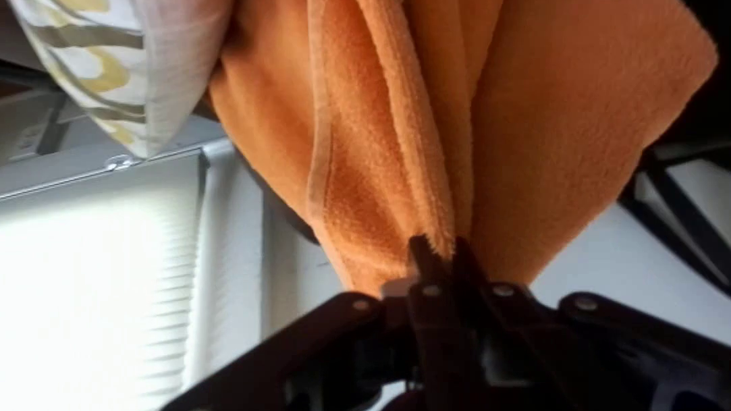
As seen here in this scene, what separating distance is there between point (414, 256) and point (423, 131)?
39mm

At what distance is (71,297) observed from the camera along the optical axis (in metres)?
0.767

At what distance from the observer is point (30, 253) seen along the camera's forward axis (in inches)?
32.97

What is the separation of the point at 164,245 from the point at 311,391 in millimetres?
765

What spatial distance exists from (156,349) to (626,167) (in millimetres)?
673

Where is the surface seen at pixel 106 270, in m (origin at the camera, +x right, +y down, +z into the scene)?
(-0.422, 0.106, 0.786)

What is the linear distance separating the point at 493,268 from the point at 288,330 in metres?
0.082

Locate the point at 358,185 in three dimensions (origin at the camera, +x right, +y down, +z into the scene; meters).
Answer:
(-0.003, -0.007, 0.175)

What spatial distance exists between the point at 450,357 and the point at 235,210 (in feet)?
2.500

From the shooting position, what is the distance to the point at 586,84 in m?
0.181

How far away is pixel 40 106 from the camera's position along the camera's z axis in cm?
124.3

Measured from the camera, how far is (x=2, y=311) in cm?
77.1

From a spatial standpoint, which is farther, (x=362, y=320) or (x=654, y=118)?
(x=654, y=118)

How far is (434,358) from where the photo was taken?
3.69 inches

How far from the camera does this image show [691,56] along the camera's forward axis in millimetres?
182

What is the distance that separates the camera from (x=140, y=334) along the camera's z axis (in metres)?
0.705

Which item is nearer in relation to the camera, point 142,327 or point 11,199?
point 142,327

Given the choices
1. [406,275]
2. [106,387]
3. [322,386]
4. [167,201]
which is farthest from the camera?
[167,201]

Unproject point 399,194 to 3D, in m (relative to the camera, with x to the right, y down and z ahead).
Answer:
(0.011, -0.004, 0.167)

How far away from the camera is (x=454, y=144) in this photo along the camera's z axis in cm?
16.6

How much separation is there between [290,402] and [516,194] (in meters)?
0.111

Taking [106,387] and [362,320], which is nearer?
[362,320]

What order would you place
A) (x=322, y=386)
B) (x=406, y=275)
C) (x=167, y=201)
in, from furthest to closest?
(x=167, y=201) → (x=406, y=275) → (x=322, y=386)
